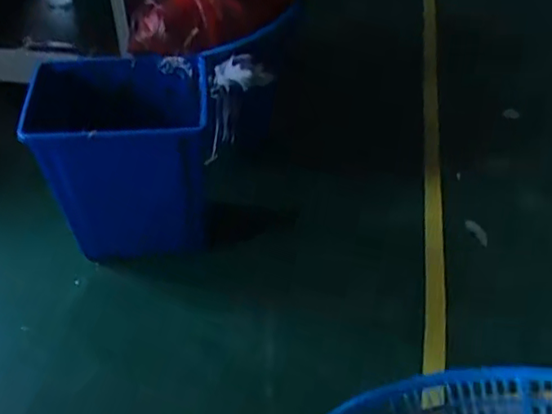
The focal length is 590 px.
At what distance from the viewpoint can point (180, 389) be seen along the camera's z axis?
4.676ft

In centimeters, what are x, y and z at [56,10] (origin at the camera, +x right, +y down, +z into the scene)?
(-89.9, -80.7, 241.0)

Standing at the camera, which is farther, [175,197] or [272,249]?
[272,249]

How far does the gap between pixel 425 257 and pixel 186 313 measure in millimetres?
721

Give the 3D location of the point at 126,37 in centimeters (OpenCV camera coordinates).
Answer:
(-42.0, -47.6, 164.6)

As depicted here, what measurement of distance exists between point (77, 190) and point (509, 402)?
3.201ft

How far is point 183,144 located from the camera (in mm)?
1262

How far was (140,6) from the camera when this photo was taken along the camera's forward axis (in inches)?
60.75

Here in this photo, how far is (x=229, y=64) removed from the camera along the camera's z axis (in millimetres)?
1562

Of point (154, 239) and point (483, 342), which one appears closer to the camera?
point (154, 239)

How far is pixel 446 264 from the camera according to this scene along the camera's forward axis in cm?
176.7

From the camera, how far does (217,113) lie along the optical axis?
5.367 feet

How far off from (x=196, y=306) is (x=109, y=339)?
229 millimetres

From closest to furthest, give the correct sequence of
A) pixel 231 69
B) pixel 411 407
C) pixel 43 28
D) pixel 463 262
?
pixel 411 407
pixel 231 69
pixel 463 262
pixel 43 28

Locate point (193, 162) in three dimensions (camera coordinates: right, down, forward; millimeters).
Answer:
(-193, -103, 1368)

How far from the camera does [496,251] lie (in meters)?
1.818

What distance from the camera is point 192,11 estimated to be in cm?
153.0

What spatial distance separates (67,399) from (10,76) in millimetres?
1076

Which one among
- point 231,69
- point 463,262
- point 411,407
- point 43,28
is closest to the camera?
point 411,407

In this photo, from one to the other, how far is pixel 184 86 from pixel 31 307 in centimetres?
67.3

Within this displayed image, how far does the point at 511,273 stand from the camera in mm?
1887

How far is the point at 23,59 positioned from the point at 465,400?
1.563m

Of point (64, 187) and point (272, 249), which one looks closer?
point (64, 187)
